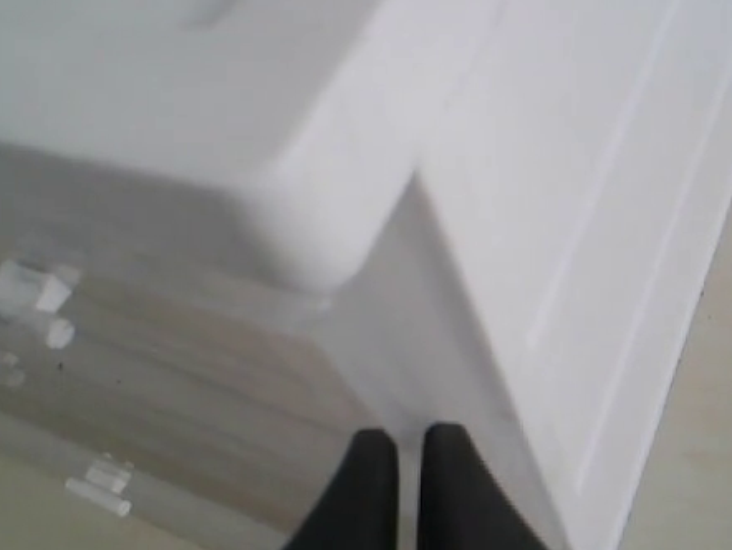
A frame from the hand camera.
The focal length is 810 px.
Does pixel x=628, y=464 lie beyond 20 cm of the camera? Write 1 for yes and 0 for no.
1
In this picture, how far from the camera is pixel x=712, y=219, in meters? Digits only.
0.301
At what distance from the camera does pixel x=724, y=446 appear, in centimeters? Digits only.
28.0
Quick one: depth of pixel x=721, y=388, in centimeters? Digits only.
29.2
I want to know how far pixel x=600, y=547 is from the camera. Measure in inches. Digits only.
9.7
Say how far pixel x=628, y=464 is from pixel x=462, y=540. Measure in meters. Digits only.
0.189
